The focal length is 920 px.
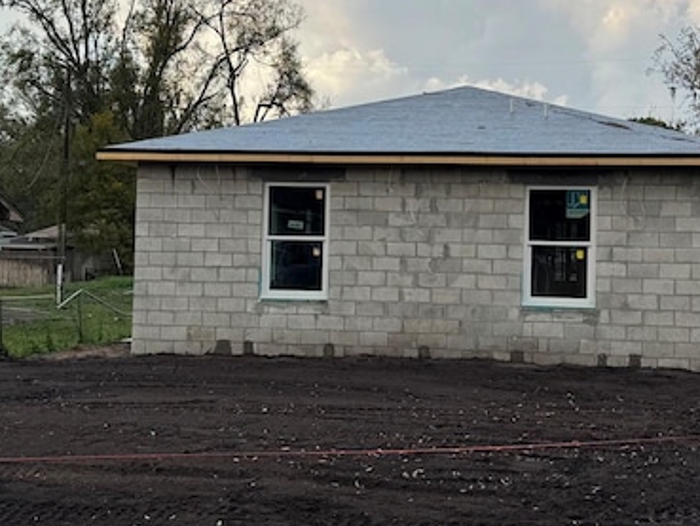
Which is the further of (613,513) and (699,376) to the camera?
(699,376)

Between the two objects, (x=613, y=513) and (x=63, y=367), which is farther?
(x=63, y=367)

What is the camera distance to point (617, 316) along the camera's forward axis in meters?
11.0

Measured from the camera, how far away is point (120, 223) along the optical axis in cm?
3910

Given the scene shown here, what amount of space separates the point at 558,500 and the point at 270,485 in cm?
189

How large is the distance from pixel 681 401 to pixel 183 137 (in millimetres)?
7290

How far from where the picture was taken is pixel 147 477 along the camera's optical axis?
645cm

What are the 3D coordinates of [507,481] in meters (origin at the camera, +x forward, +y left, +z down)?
(6.36, -1.09, 1.50)

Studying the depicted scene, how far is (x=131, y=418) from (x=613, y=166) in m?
6.10

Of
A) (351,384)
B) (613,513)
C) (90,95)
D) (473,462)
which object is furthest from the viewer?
(90,95)

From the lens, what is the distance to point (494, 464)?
6.80 metres

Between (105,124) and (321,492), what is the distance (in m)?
33.9

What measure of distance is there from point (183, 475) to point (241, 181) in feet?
19.5

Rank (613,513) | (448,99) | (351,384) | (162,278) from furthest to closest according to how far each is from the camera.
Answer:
(448,99) → (162,278) → (351,384) → (613,513)

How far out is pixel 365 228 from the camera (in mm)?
11563

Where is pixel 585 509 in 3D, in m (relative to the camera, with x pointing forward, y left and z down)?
(5.72, -1.46, 1.53)

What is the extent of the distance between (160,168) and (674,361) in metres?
6.86

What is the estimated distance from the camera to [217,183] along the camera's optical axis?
11920 millimetres

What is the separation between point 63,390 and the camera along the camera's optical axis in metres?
9.89

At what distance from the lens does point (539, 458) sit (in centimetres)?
697

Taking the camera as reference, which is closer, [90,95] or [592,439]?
[592,439]

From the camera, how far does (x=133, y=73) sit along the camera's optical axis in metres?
42.0

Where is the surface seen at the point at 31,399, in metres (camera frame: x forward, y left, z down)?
(9.43, 3.14, 1.34)
